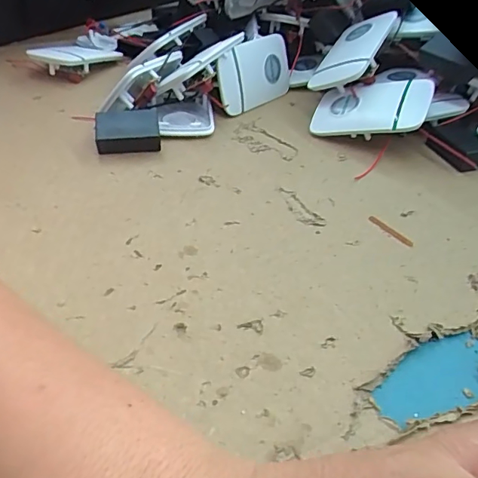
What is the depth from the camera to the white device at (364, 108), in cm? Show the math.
Opposite edges: (311, 119), (432, 99)
Actual size across the view ≈ 10.2 cm
Size in pixels = √((432 - 311)² + (119 - 99)²) = 123 px
Focal length ≈ 500 px
Distance from the camera = focal length × actual size / size in pixels = 500 × 10.2 / 123 = 41.5 cm
